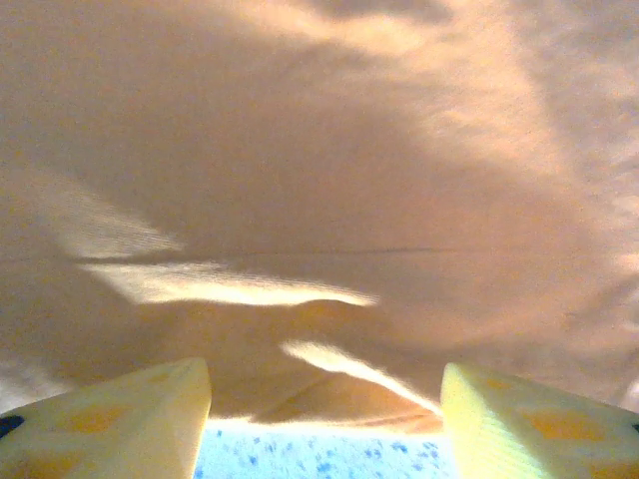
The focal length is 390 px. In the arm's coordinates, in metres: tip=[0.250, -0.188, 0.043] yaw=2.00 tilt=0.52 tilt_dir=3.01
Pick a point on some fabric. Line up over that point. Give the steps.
Fabric: pixel (335, 199)
Where the gripper would land: (296, 342)
Gap right in the picture ~ 0.013 m
Gap up in the picture ~ 0.046 m
Picture right, in the arm's axes = (cos(yaw), sin(yaw)) = (cos(2.00), sin(2.00)) = (-0.416, 0.909)
Picture up, in the arm's axes = (-sin(yaw), cos(yaw)) = (-0.909, -0.416)
Move = gap right * picture right + gap up * picture up = 0.013 * (-0.416, 0.909) + 0.046 * (-0.909, -0.416) = (-0.047, -0.007) m
New position = tip + move = (0.250, -0.188) + (-0.047, -0.007) = (0.203, -0.195) m
Distance to move = sqrt((-0.047)**2 + (-0.007)**2) = 0.048 m
Lined up before the move (within 0.02 m)? 0.048 >= 0.02, so no
